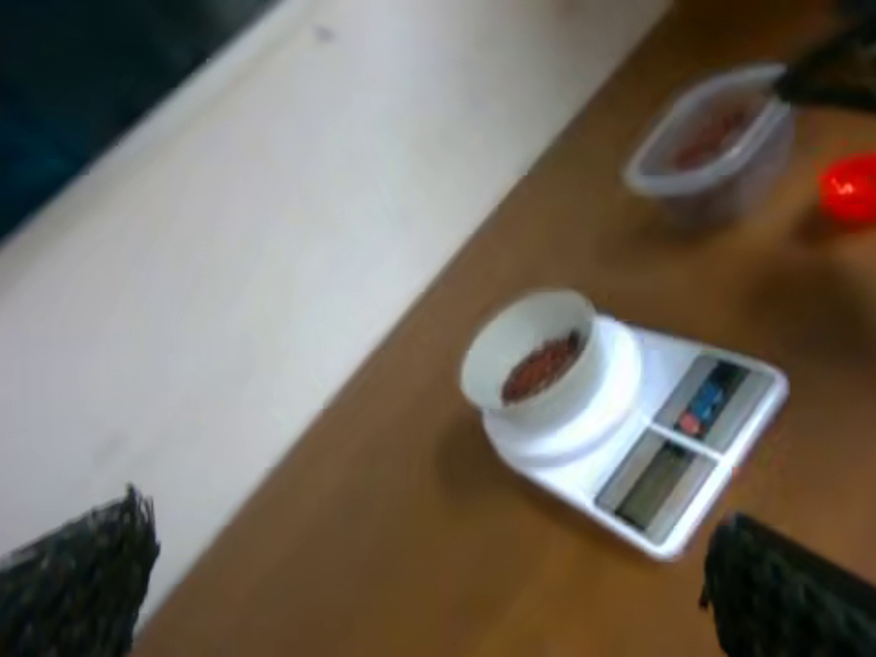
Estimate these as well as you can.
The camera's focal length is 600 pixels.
How far forward of the tool tip is the scale at (636, 457), along the tool axis?
26.1 cm
Do we move right or left to line up with the scale at (636, 457)?
Right
